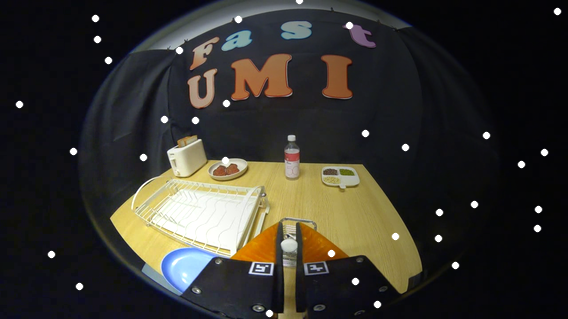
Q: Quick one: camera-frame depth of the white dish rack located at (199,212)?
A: ~36.2 centimetres
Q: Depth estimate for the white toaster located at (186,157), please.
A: ~55.0 centimetres
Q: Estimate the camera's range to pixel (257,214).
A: ~37.9 centimetres
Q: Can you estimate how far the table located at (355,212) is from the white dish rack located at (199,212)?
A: ~45.9 centimetres
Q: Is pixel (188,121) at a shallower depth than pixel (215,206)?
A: no
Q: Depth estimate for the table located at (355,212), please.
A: ~36.2 centimetres
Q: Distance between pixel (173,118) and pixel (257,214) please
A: ~99.8 centimetres
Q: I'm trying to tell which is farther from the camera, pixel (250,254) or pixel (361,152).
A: pixel (361,152)
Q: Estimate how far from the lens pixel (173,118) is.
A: ~75.4 centimetres
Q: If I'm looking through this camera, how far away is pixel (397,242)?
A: ~22.8 centimetres
